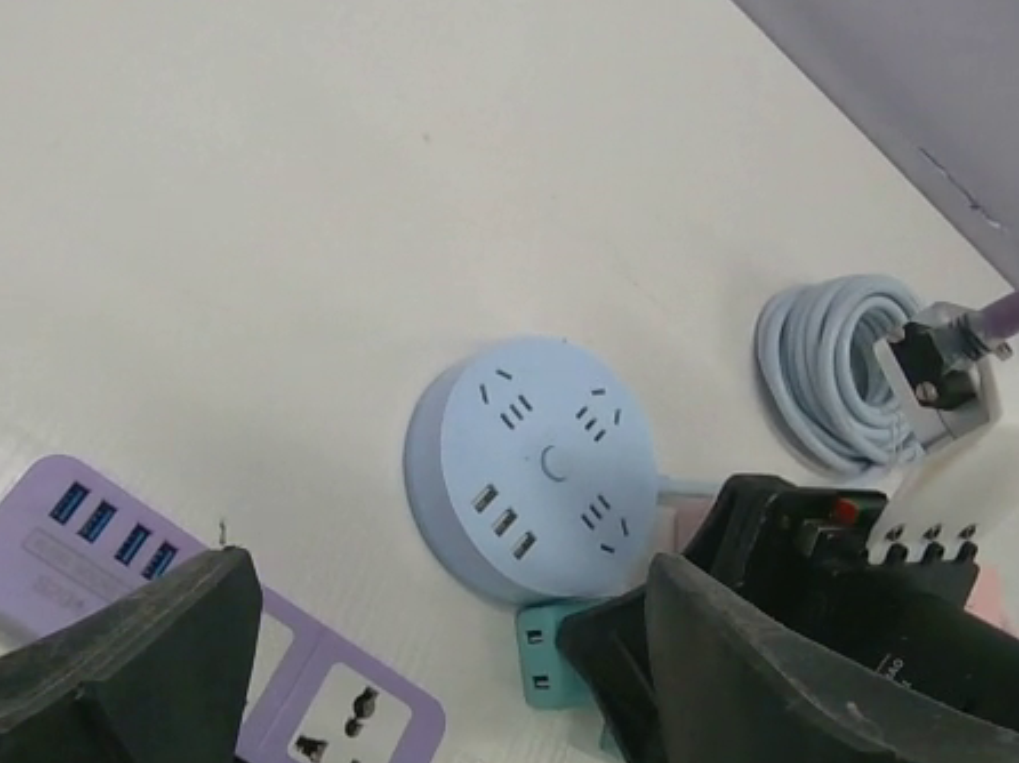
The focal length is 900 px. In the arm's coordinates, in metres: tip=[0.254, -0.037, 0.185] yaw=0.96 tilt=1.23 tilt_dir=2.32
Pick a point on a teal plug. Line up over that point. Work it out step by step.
Teal plug: pixel (554, 686)
Going straight down, the gripper lands at: (184, 641)
Gap right in the picture ≈ 0.135 m
Gap up in the picture ≈ -0.010 m
Picture right, in the arm's axes = (cos(yaw), sin(yaw)) = (cos(0.96), sin(0.96)) = (0.574, 0.819)
Picture up, in the arm's axes = (-sin(yaw), cos(yaw)) = (-0.819, 0.574)
Move = gap right × picture right + gap up × picture up = 0.135 × (0.574, 0.819) + (-0.010) × (-0.819, 0.574) = (0.086, 0.105) m
New position = tip + move = (0.254, -0.037) + (0.086, 0.105) = (0.340, 0.068) m
Length of the move = √(0.086² + 0.105²) = 0.136 m
Lined up already (within 0.02 m)? 0.136 ≥ 0.02, so no
